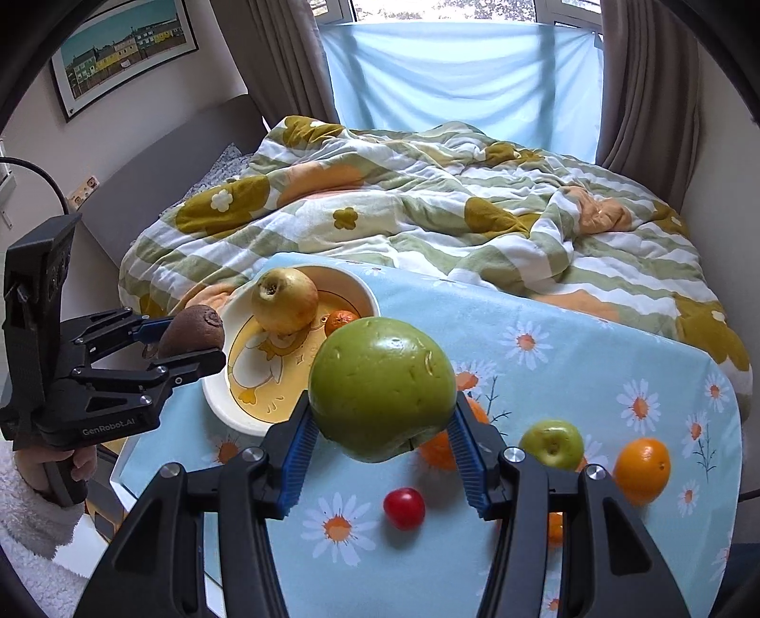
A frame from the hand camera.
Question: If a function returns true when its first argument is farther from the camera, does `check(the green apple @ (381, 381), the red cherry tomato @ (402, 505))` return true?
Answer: No

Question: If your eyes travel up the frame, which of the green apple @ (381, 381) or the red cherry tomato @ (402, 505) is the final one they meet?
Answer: The green apple

